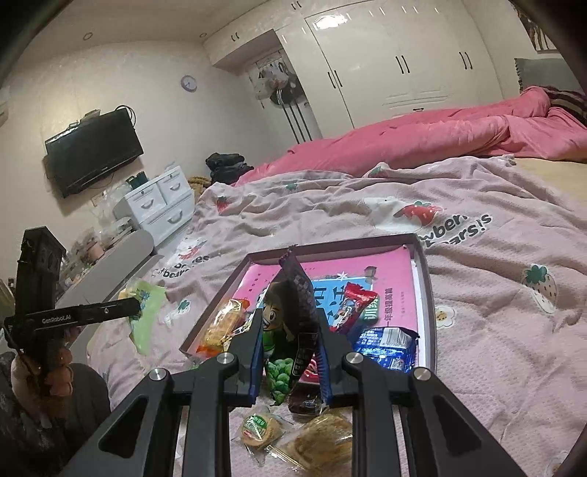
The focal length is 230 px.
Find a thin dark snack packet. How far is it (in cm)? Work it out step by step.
Location: (290, 315)
Edge pixels: (263, 327), (318, 326)
Size in pixels = √((318 − 263)² + (327 − 326)²) = 55 px
Physical size ≈ 2.6 cm
Distance from the camera = focal length × physical size ÷ size in pixels = 230 × 2.6 ÷ 55 = 10.9 cm
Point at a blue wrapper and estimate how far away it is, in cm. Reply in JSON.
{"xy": [390, 346], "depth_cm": 17.7}
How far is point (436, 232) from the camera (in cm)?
30.2
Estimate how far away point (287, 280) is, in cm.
10.4
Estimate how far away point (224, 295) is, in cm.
35.9
